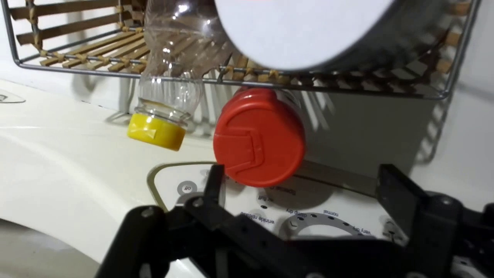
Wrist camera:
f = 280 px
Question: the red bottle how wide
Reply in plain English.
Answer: The real width of the red bottle is roughly 62 mm.

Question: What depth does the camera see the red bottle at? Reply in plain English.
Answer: In camera coordinates, the red bottle has a depth of 191 mm.

